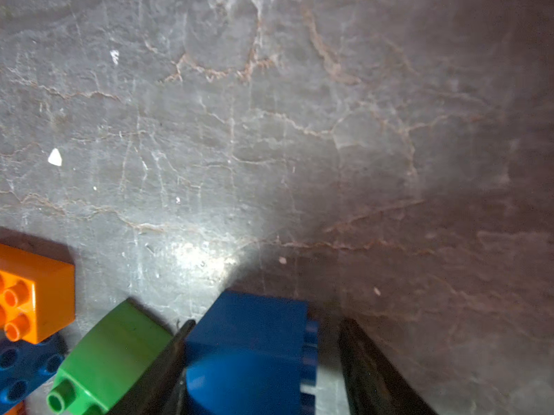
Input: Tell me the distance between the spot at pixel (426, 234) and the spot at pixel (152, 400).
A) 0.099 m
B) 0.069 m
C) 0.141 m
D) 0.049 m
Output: A
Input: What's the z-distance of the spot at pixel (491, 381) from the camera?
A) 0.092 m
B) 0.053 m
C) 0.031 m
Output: A
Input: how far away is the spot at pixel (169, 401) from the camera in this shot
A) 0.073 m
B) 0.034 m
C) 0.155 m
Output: A
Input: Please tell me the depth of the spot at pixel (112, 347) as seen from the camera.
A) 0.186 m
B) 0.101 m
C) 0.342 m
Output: B
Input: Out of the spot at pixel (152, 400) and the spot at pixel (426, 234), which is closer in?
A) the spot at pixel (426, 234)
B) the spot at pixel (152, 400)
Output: B
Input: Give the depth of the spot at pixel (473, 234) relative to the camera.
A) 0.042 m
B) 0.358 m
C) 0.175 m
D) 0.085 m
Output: D
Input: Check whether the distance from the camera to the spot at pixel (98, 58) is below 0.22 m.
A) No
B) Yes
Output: B
